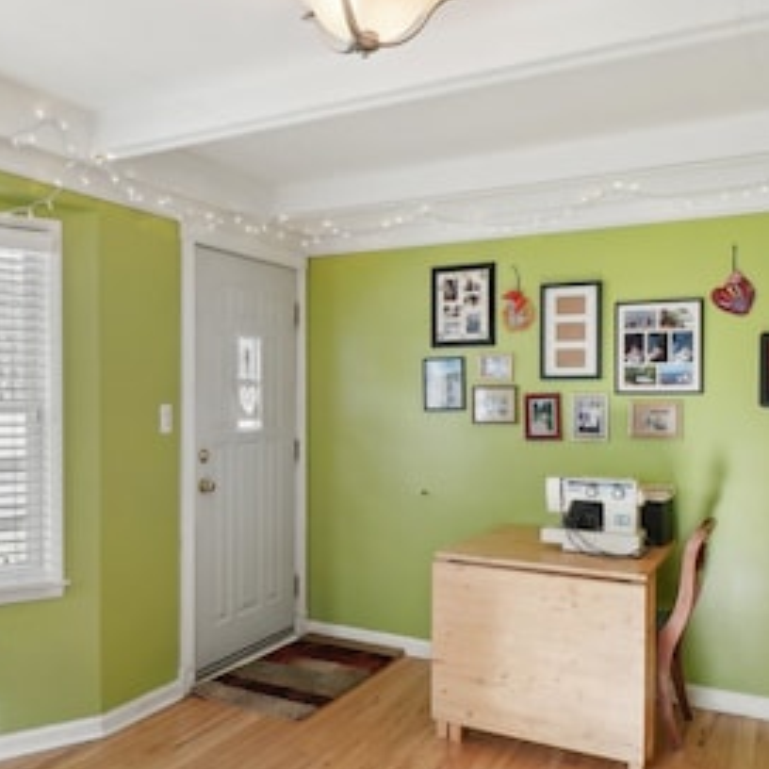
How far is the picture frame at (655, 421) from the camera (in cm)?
359.4
